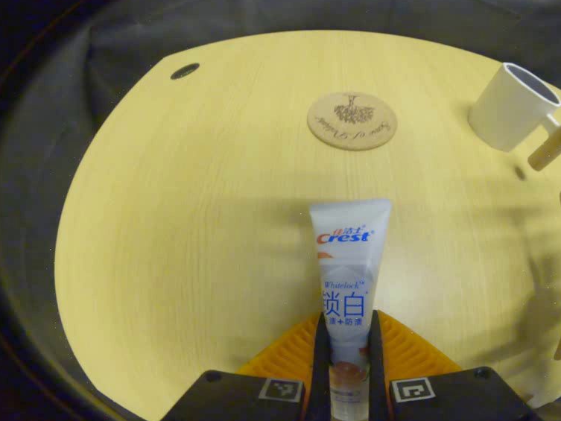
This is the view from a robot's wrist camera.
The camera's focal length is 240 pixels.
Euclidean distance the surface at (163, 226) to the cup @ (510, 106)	14.6 in
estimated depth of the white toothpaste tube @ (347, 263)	4.1 in
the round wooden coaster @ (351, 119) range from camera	8.9 in
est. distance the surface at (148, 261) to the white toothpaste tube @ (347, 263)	7.4 in
